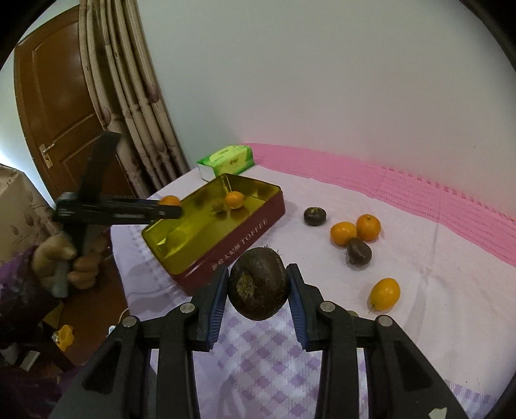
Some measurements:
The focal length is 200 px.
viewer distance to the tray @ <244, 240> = 30.3 cm
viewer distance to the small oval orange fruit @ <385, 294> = 17.1 cm
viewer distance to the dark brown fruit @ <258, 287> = 9.7 cm
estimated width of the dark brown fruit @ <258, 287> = 3.5 cm
